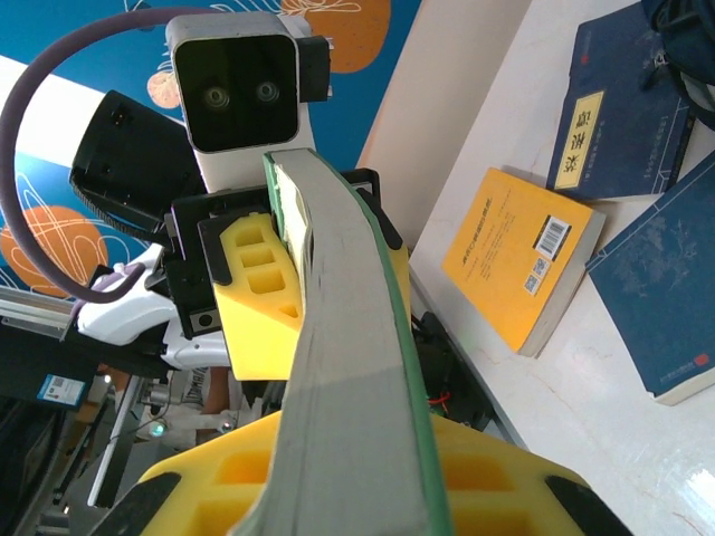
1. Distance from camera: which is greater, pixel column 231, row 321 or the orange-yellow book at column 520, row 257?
orange-yellow book at column 520, row 257
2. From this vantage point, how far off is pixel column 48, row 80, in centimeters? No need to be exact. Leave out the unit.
61
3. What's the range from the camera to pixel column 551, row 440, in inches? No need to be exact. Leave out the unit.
14
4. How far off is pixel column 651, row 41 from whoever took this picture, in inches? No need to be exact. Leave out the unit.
14
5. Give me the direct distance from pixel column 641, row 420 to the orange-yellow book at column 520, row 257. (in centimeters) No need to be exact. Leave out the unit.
18
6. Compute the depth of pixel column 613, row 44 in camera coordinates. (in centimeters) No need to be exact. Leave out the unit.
40
